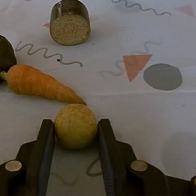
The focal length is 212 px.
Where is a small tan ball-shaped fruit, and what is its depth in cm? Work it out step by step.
Pixel: (75, 127)
Opposite edges: (54, 126), (97, 126)
Apparent span = 97 - 54 = 43 px
Real span ~ 2.3 cm
Depth = focal length * real span / apparent span = 212 * 2.3 / 43 = 11.3 cm
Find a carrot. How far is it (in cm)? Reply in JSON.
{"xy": [39, 84], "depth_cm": 14.1}
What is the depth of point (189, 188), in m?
0.06
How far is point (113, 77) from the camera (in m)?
0.15
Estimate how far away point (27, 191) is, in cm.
6.7
